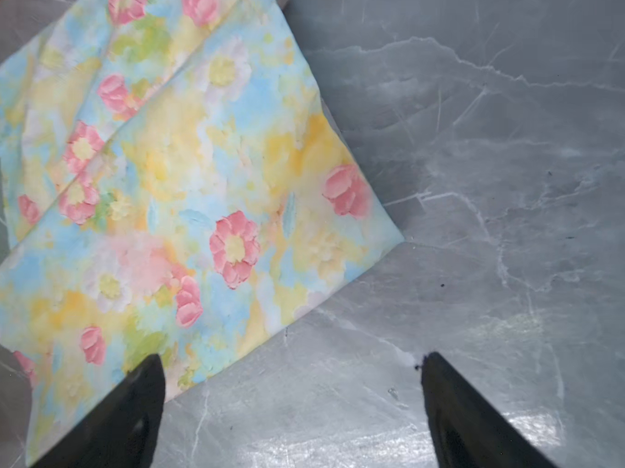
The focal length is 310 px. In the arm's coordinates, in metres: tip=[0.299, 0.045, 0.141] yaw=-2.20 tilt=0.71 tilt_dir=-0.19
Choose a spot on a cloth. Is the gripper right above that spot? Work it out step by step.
Cloth: pixel (194, 210)
Spot straight below the gripper: (354, 301)
Error right in the image ≈ -0.121 m
Error up in the image ≈ 0.063 m
Image right, in the arm's axes = (cos(yaw), sin(yaw)) = (cos(-2.20), sin(-2.20)) = (-0.589, -0.808)
Image up, in the arm's axes = (-sin(yaw), cos(yaw)) = (0.808, -0.589)
Move = error right · image right + error up · image up = -0.121 · (-0.589, -0.808) + 0.063 · (0.808, -0.589) = (0.122, 0.061) m
Goal = tip + move = (0.299, 0.045) + (0.122, 0.061) = (0.421, 0.106) m
Distance to move = √(0.122² + 0.061²) = 0.136 m
Lined up (within 0.02 m)? 0.136 ≥ 0.02, so no
